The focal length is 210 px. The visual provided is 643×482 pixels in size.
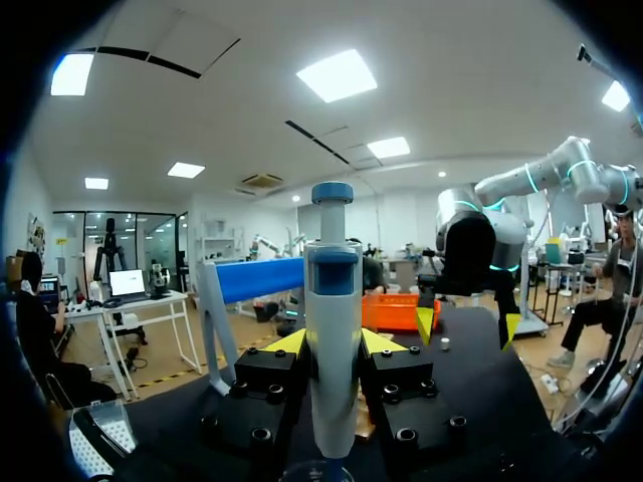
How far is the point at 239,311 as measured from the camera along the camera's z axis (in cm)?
340.0

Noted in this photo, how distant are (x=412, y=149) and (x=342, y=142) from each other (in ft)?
4.04

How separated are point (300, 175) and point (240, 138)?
1.84 metres

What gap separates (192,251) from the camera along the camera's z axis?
4.16 meters

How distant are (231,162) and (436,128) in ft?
10.68

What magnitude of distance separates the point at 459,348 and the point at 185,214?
19.024 ft

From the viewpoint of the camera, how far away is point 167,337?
2.06 m

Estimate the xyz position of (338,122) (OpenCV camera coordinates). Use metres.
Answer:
(0.076, -1.637, 2.345)

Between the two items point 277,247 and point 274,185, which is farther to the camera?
point 274,185

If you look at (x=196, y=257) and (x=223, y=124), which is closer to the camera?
(x=223, y=124)

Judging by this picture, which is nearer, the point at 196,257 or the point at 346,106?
the point at 346,106

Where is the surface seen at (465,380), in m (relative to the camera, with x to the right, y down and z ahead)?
(0.275, 0.265, 0.315)

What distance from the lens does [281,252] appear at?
3095 millimetres

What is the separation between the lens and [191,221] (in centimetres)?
414.8

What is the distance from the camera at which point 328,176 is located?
14.197 feet

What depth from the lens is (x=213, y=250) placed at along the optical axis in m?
4.38

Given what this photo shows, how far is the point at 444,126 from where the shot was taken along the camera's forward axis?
2.29 metres

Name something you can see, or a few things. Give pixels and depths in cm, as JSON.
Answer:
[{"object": "pipette", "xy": [334, 342], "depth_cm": 8.6}]
